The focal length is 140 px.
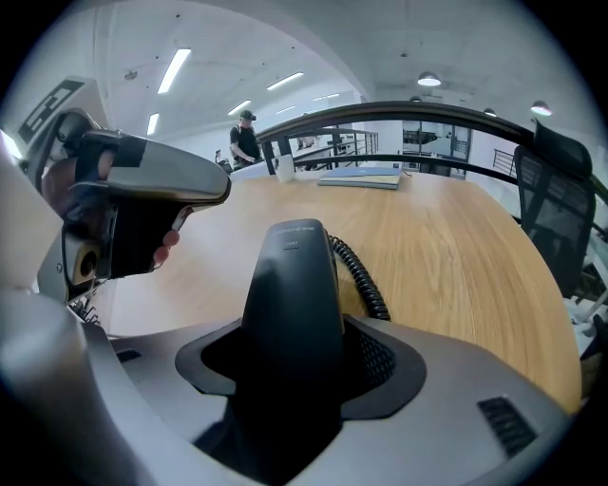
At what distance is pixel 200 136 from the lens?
3604 mm

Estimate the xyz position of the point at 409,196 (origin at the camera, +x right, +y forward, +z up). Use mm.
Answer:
(230, 256, 102)

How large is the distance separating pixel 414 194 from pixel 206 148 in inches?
237.91

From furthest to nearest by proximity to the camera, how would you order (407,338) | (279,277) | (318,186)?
(318,186)
(279,277)
(407,338)

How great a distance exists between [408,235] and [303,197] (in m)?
0.250

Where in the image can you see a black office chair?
(560,191)

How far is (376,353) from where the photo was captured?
0.060 m

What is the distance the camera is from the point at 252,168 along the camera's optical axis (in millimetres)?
1576

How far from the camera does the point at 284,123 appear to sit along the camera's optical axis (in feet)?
2.134

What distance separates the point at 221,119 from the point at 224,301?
658.2cm

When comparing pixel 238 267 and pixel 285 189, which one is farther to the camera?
pixel 285 189

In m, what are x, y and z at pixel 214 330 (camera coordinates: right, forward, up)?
(-0.051, 0.069, -0.051)

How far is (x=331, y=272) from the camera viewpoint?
0.321 feet

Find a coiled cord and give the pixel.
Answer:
(361, 276)

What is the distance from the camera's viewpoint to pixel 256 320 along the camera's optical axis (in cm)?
8.1

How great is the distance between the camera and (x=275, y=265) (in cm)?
10.3

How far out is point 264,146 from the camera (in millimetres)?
816

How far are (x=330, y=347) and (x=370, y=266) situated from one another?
104mm
